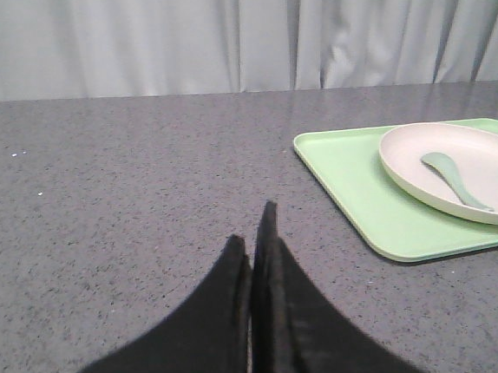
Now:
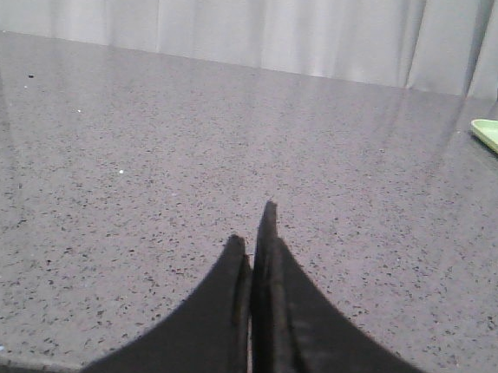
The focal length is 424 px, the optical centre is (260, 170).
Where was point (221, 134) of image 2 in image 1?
[46, 234]
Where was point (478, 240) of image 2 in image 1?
hidden
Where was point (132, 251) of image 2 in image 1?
out of view
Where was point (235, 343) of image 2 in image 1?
on the gripper
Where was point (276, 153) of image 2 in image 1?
[107, 245]
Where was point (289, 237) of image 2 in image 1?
out of view
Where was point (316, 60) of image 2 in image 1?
[145, 79]
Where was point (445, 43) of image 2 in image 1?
[265, 45]
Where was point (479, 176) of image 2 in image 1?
[297, 212]
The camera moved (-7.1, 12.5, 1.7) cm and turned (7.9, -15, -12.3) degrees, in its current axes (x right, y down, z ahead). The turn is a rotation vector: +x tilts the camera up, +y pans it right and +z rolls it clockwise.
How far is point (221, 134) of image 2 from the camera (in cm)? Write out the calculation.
In image 1: (46, 234)
Lens distortion: small
Corrected for the turn = (46, 234) rotated by (-7.9, 15, 12.3) degrees = (154, 253)
Disparity in y = 253 − 134 = 119 px
Pixels from centre = 253 − 170 = 83 px
Depth = (focal length × move down − pixels from centre × move ahead) / disparity = (424 × 12.5 − 83 × 1.7) / 119 = (5300 − 141.1) / 119 = 5158.9 / 119 = 43.4 cm
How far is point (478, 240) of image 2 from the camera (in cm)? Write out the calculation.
In image 1: hidden, so can't triangulate
Depth by eye ≈ 30.6 cm
